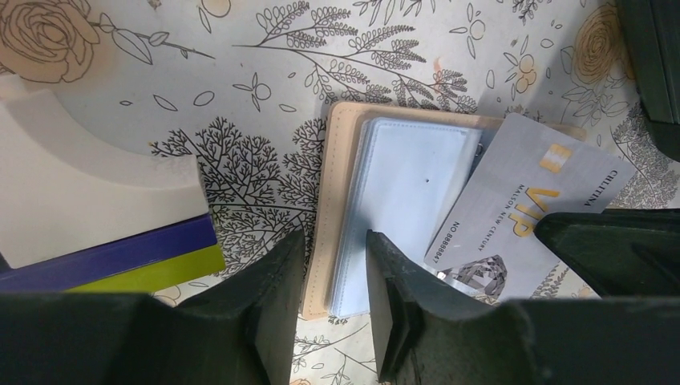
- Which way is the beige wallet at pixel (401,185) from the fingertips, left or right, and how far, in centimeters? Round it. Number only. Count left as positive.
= -3
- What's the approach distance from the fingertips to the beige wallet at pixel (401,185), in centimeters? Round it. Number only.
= 2
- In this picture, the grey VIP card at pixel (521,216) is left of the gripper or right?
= right
